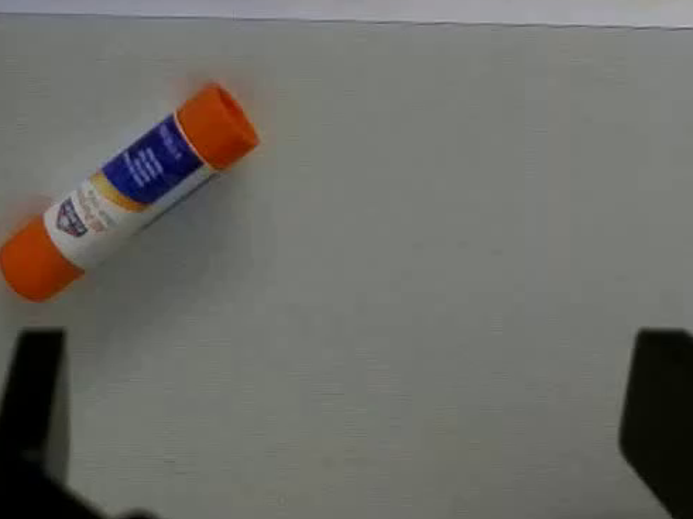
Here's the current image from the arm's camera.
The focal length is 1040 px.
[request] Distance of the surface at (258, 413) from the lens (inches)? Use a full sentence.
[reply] The distance between the lens and the surface at (258, 413) is 17.6 inches.
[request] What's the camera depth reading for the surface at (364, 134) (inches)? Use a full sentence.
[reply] In camera coordinates, the surface at (364, 134) has a depth of 15.3 inches.
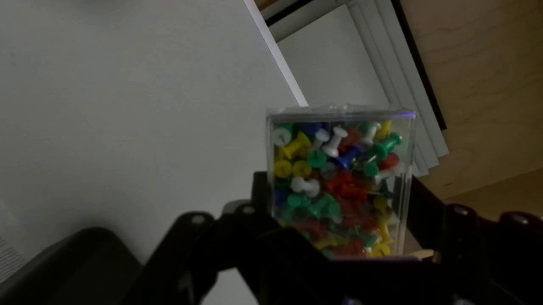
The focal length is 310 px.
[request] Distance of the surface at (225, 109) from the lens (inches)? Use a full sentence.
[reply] The distance between the lens and the surface at (225, 109) is 10.4 inches.
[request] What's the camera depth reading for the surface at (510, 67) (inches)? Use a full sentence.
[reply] In camera coordinates, the surface at (510, 67) has a depth of 14.0 inches.
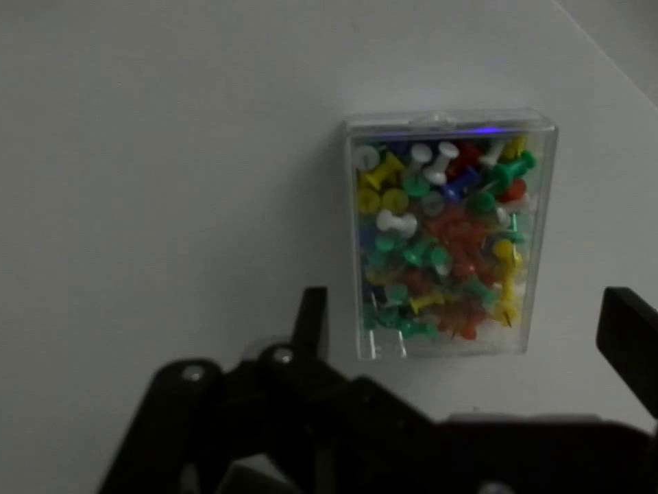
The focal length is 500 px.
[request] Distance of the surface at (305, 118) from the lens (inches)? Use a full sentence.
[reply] The distance between the lens and the surface at (305, 118) is 7.2 inches.
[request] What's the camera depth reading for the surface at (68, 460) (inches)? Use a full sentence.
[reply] In camera coordinates, the surface at (68, 460) has a depth of 10.2 inches.
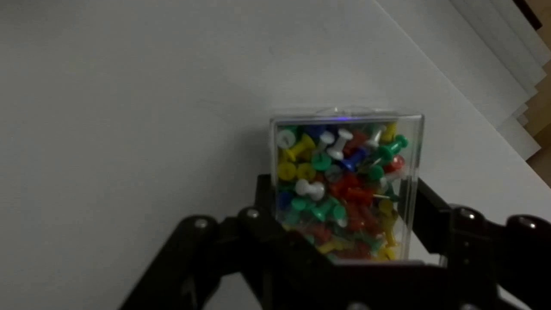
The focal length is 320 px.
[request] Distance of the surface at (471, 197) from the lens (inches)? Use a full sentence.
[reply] The distance between the lens and the surface at (471, 197) is 7.5 inches.
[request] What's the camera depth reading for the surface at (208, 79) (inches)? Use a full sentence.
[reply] In camera coordinates, the surface at (208, 79) has a depth of 6.1 inches.
